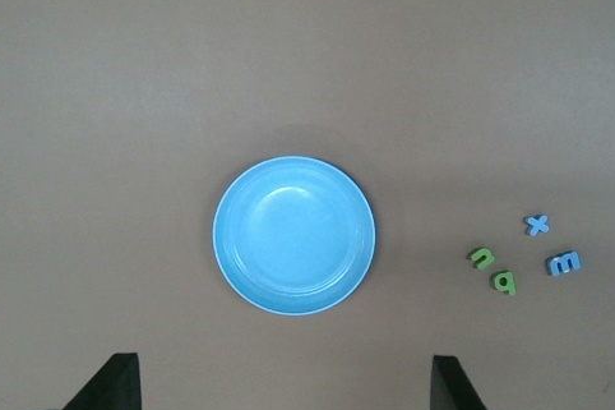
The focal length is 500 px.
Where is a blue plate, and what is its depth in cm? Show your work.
Location: (294, 224)
Opposite edges: (213, 235), (374, 235)
Apparent size = 374 − 213 = 161 px
True size ≈ 19.8 cm
Distance = focal length × true size / apparent size = 500 × 19.8 / 161 = 61.5 cm
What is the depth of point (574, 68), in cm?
60.6
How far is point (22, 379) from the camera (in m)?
0.66
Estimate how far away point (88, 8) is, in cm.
60.1
